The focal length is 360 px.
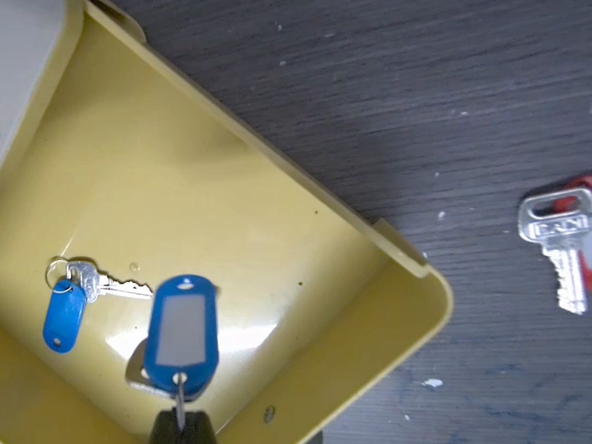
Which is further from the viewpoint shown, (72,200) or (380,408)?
(380,408)

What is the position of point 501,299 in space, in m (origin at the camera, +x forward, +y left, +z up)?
(0.199, -0.089, -0.033)

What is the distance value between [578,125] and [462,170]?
0.136ft

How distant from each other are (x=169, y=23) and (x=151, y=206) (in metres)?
0.085

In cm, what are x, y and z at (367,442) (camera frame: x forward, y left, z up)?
(21.8, -3.6, -11.3)

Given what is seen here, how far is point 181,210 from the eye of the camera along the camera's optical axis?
0.184 m

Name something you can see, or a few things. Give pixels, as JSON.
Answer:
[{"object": "blue-tagged key", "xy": [183, 331]}]

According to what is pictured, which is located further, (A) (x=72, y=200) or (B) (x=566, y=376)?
(B) (x=566, y=376)

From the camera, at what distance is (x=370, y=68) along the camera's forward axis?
0.174 metres

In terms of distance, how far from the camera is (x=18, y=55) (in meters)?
0.082

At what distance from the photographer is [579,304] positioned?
19.9cm

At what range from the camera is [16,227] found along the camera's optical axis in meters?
0.181

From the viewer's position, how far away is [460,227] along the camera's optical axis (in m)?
0.191

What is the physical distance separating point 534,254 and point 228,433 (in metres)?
0.171

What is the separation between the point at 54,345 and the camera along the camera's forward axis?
0.199 meters

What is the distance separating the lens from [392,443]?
218mm

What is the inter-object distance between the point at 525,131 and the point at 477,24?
0.046 meters
